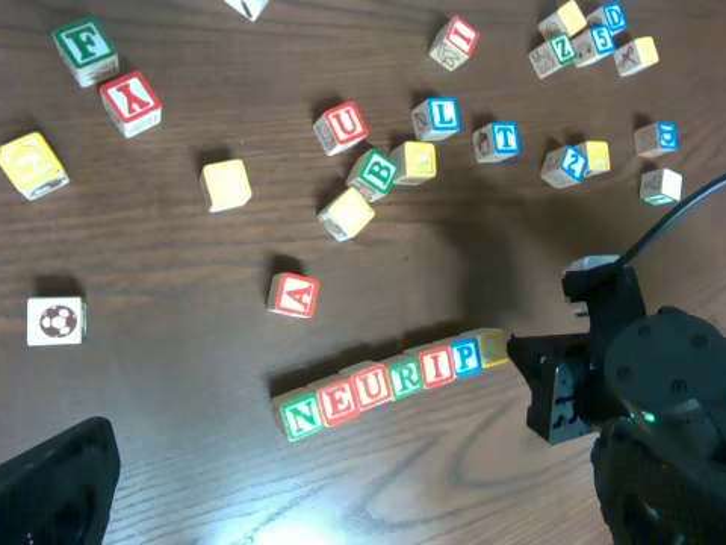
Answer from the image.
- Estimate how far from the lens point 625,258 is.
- ~35.9 cm
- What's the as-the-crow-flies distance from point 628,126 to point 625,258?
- ~30.0 cm
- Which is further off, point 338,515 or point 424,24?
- point 424,24
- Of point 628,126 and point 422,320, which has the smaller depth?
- point 422,320
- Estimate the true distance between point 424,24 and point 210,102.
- ~22.7 cm
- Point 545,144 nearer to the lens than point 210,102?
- no
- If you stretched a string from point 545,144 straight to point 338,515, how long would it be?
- ~41.9 cm
